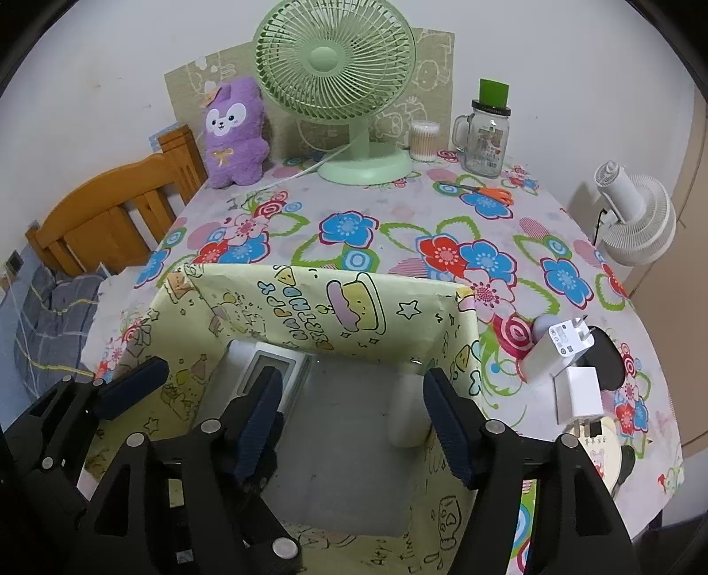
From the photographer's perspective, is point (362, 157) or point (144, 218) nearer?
point (362, 157)

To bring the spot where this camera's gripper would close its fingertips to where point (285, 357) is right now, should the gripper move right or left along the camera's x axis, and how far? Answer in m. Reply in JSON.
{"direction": "left", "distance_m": 0.051}

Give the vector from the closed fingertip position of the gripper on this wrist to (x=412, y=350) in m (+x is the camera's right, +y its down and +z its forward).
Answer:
(0.040, -0.004, 0.053)

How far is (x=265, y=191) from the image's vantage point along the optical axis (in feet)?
1.41

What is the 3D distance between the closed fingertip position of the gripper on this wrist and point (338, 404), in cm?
7.5

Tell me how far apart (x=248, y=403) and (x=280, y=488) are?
0.391 feet

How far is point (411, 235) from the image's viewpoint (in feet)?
1.06

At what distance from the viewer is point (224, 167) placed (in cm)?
42.6

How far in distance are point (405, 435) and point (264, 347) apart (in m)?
0.12

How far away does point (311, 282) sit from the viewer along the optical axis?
0.513ft

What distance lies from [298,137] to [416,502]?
0.62 metres

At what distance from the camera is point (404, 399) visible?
5.80 inches

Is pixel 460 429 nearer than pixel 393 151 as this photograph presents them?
Yes

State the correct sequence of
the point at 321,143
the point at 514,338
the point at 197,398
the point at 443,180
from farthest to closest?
1. the point at 321,143
2. the point at 443,180
3. the point at 514,338
4. the point at 197,398

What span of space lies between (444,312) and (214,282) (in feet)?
0.49

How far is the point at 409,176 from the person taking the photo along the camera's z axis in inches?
16.70

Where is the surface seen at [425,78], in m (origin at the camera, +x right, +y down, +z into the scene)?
(0.148, -0.450, 0.393)

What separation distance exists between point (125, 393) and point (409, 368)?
19.2 cm

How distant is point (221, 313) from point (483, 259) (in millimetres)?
279

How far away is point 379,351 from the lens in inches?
7.51

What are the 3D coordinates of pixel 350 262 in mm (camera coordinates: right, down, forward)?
(-1, -45, 298)

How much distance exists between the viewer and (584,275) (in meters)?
0.26

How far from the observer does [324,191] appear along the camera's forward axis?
0.41 meters

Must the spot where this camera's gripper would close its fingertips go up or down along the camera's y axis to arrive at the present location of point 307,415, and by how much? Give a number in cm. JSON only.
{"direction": "down", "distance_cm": 4.7}

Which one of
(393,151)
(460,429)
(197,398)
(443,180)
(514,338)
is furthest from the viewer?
(393,151)

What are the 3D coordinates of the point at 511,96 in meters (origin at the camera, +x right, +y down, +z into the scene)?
(0.355, -0.459, 0.392)
